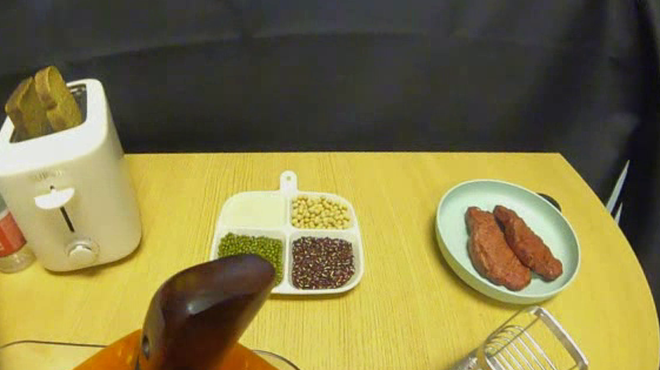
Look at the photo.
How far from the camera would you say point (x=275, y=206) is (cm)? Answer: Close to 45.7 cm.
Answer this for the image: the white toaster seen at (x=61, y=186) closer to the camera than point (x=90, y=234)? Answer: Yes
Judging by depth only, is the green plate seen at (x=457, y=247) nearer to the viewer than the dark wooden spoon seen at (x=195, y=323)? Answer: No
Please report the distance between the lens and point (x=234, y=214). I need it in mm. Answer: That's 438 mm.
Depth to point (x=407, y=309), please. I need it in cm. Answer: Close to 36.3 cm.
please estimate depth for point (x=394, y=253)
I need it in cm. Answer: That's 42.6 cm.
